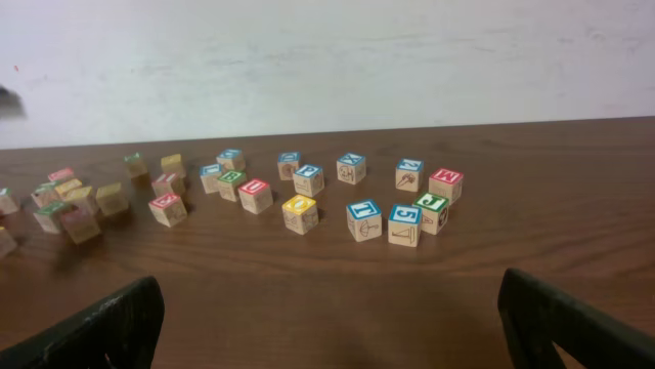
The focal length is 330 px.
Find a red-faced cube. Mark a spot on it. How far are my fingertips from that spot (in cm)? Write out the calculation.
Where the fingertips would meet: pixel (323, 305), depth ≈ 9.5 cm
Red-faced cube: pixel (256, 195), depth ≈ 41.1 cm
Ahead = object depth − fingertip depth = 41.1 − 9.5 = 31.6 cm
Right of the fingertips ≈ -8.3 cm
Down from the fingertips ≈ -2.0 cm
Straight-line distance = √(ahead² + right² + down²) = √(31.6² + (-8.3)² + (-2.0)²) = 32.7 cm
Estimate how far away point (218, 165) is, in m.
0.482
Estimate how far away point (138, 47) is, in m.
0.588
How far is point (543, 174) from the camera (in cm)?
42.4
